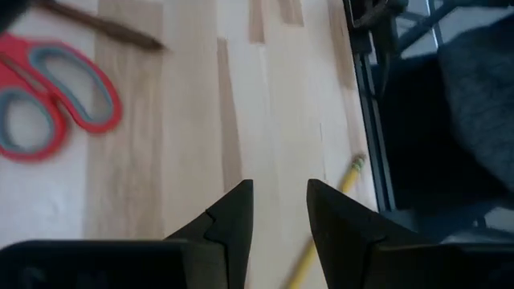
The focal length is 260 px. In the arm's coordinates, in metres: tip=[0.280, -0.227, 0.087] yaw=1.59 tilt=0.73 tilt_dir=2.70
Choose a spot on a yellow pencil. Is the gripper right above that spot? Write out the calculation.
Yellow pencil: at (304, 264)
Where the gripper would land: (226, 206)
Gap right in the image ≈ 0.063 m
Gap up in the image ≈ -0.043 m
Image right, in the arm's axes = (cos(yaw), sin(yaw)) = (cos(1.59), sin(1.59)) = (-0.019, 1.000)
Image up, in the arm's axes = (-sin(yaw), cos(yaw)) = (-1.000, -0.019)
Move = gap right × image right + gap up × image up = 0.063 × (-0.019, 1.000) + (-0.043) × (-1.000, -0.019) = (0.042, 0.064) m
New position = tip + move = (0.280, -0.227) + (0.042, 0.064) = (0.322, -0.163) m
Length of the move = √(0.042² + 0.064²) = 0.077 m
Lined up (within 0.02 m)? 0.077 ≥ 0.02, so no
